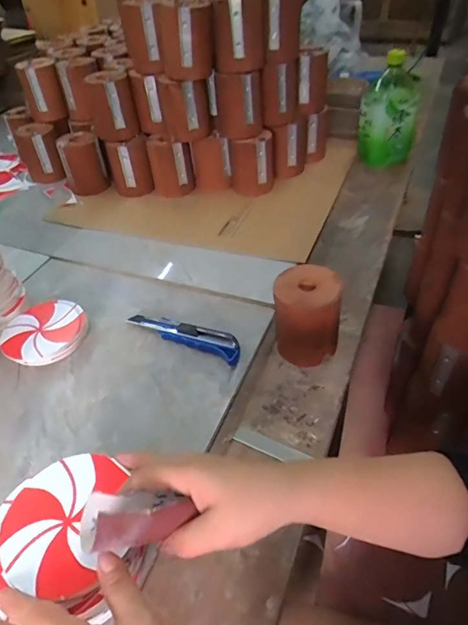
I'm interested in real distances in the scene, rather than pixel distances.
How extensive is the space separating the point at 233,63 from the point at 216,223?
25.8cm

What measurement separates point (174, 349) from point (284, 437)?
179 millimetres

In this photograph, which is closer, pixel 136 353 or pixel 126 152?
pixel 136 353

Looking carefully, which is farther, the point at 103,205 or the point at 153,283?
the point at 103,205

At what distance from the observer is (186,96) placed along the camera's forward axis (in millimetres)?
727

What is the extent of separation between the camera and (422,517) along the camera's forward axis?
0.307m

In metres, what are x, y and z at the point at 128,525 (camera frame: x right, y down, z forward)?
(-0.066, 0.134, 0.275)

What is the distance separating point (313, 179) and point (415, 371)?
0.478 m

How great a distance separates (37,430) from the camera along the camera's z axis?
19.10 inches

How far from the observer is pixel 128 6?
0.710m

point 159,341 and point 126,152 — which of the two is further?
point 126,152

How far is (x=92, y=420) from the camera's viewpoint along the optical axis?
490 millimetres

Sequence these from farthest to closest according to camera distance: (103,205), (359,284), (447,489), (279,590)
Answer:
(103,205) > (359,284) > (279,590) > (447,489)

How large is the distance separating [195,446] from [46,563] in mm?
185

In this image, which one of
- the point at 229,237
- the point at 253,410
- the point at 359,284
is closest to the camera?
the point at 253,410

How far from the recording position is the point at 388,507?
1.010ft

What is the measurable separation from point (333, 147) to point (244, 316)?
51.9cm

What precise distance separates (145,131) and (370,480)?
74.5 cm

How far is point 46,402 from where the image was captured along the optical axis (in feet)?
1.683

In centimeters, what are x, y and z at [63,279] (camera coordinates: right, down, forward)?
(-27.0, -5.3, 68.6)

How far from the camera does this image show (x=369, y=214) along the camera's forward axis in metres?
0.765

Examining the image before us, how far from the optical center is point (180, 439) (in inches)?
18.36

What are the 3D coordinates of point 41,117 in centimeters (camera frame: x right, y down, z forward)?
(-39.7, -40.1, 89.3)
